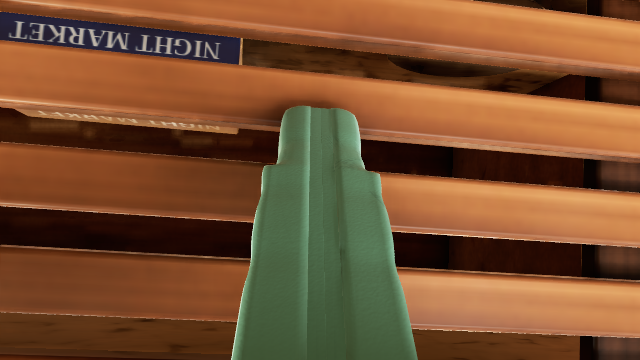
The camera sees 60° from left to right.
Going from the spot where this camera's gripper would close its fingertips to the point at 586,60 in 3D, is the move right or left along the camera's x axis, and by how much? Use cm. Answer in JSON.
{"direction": "right", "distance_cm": 8.8}

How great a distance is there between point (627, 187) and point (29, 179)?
193mm

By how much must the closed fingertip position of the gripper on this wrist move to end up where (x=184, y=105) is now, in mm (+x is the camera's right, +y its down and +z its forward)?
(-39, -8, -4)

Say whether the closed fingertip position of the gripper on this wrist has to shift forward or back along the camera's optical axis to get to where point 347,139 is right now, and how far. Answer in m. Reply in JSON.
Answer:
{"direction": "back", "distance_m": 0.022}

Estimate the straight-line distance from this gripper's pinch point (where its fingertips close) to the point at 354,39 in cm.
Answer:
3.2

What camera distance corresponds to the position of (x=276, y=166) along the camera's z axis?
5.07 inches

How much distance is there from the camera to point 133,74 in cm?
16.2

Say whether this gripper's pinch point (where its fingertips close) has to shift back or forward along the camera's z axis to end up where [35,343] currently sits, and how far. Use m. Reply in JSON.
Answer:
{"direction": "forward", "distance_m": 0.092}

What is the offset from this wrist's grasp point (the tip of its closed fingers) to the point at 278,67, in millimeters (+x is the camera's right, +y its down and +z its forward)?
(-36, -85, 323)

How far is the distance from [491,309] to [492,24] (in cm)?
9.1

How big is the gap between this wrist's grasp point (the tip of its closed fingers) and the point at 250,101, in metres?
0.022

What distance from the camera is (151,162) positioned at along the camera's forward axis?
0.161 meters

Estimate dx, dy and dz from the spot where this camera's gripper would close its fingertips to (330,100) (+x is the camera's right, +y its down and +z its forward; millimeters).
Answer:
(4, -10, 2)

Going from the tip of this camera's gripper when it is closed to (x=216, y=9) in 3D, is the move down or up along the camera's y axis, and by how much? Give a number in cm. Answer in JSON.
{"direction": "up", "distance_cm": 3.7}

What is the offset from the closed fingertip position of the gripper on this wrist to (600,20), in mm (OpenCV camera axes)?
(94, -39, 18)

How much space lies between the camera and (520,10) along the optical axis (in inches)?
7.15

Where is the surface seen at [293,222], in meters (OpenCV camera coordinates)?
(-0.005, 0.008, 0.109)

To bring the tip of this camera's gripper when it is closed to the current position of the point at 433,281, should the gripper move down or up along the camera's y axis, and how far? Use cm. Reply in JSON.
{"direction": "down", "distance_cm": 4.5}

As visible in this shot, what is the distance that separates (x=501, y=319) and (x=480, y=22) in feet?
0.309

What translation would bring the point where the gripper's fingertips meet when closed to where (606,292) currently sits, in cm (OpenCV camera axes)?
(9.2, 5.0, 1.0)
